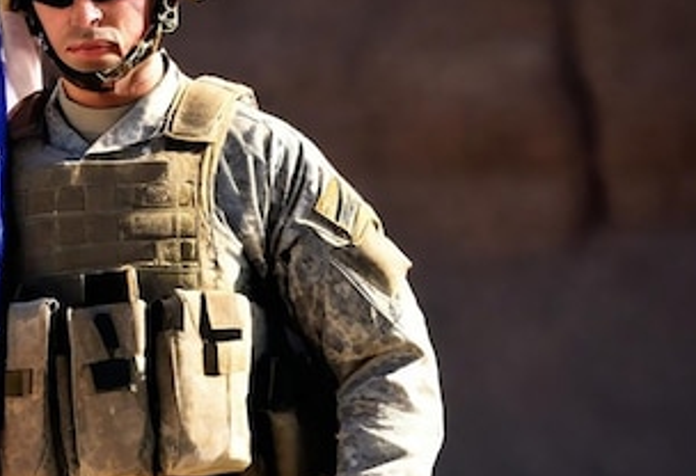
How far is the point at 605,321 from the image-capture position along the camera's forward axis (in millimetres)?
18906

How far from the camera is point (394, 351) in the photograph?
434 centimetres

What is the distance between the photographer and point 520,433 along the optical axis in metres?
18.4

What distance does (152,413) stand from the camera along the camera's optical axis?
4259 millimetres

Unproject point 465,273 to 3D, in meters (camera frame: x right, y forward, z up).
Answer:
(0.90, 19.15, -0.27)

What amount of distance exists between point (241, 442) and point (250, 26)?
15680 mm

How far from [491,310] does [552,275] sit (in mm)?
558

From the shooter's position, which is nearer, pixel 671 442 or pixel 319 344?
pixel 319 344

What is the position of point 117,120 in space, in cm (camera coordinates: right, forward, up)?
(-42, 450, 21)

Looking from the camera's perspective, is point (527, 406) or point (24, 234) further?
point (527, 406)

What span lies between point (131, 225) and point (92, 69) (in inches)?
11.7

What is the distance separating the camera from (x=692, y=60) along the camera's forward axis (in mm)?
19843

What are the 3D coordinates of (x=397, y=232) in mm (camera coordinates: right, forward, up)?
(379, 19257, 44)

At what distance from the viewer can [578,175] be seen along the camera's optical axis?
765 inches

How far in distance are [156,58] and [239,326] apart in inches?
22.3

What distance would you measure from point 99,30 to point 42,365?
0.60m

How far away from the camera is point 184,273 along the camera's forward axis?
4314 mm

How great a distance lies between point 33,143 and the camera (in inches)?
182

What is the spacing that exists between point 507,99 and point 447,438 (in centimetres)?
275

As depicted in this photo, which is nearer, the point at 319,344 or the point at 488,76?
the point at 319,344

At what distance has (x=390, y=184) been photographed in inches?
758
